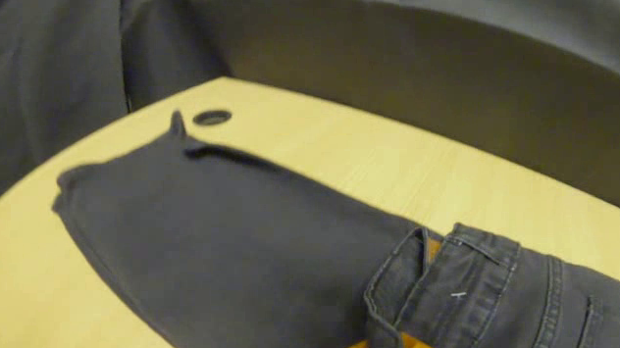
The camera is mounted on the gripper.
From this vantage point, how far off is the spot at (471, 142)? (Unit: centimetres) Leave out the unit. 36.6
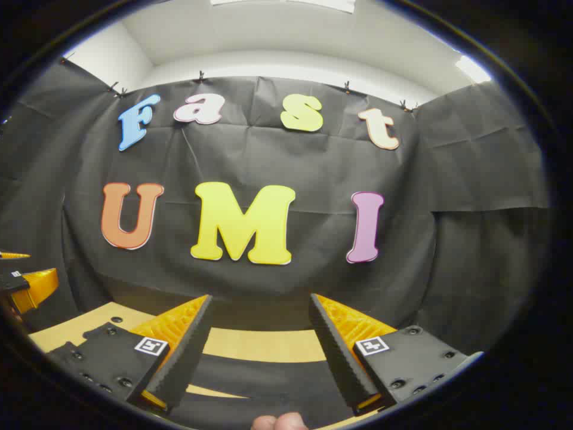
From this vantage point, how far off is the spot at (188, 280)? (Unit: centimetres) Leave out the unit. 57.6
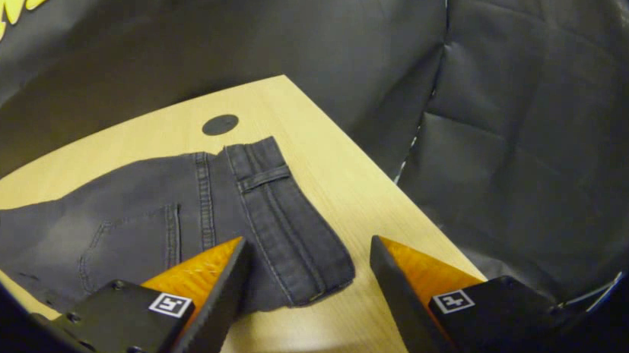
From this vantage point, how far off is the spot at (117, 45)? (Unit: centimetres) Leave out the unit. 24.9
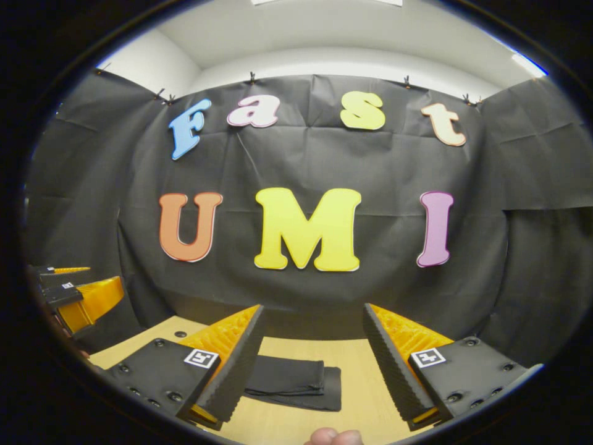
From this vantage point, how far off is the spot at (182, 238)? (Unit: centimetres) Leave out the unit. 55.2
